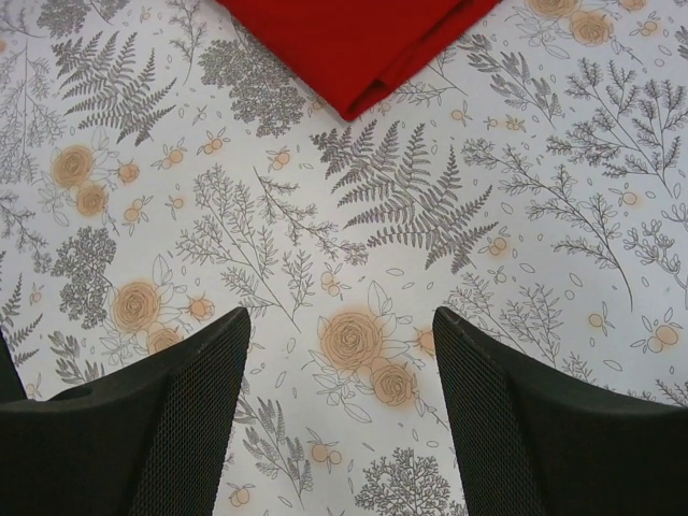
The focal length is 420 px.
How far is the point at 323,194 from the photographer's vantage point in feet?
1.066

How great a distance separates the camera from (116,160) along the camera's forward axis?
36.1 cm

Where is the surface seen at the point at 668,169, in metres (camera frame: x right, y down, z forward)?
(0.225, -0.065, 0.290)

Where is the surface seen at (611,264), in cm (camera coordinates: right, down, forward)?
(17.9, 0.1, 28.1)

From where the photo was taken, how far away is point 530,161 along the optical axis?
1.003 feet

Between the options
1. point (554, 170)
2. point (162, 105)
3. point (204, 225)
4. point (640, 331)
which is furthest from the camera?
point (162, 105)

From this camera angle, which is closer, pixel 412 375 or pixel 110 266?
pixel 412 375

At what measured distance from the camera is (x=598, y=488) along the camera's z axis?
0.057 metres

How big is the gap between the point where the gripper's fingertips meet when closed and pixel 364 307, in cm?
15.2

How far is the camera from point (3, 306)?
345 millimetres

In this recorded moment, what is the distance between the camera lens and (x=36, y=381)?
325 millimetres

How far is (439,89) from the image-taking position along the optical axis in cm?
33.0

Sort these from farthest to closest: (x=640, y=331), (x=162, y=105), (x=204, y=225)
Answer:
(x=162, y=105) → (x=204, y=225) → (x=640, y=331)

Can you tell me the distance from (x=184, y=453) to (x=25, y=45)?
493 mm

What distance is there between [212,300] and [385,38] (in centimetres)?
24.7

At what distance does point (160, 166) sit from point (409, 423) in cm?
28.2

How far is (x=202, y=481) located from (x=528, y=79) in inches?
13.44

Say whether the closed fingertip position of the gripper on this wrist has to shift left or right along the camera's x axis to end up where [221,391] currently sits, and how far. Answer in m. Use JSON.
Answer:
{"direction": "left", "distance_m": 0.032}

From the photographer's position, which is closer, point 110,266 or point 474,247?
point 474,247

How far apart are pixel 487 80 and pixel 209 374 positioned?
31.4 centimetres

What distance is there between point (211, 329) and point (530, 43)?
1.103ft

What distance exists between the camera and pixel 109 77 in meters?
0.384

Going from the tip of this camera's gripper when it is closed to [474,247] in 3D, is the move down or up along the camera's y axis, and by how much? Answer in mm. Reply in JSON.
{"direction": "up", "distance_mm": 30}

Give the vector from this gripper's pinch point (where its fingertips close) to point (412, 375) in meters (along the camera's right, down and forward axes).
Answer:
(0.047, 0.057, 0.135)

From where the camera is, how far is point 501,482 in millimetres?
86

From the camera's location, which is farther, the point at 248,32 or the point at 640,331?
the point at 248,32

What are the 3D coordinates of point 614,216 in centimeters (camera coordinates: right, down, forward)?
(18.6, -3.2, 28.8)
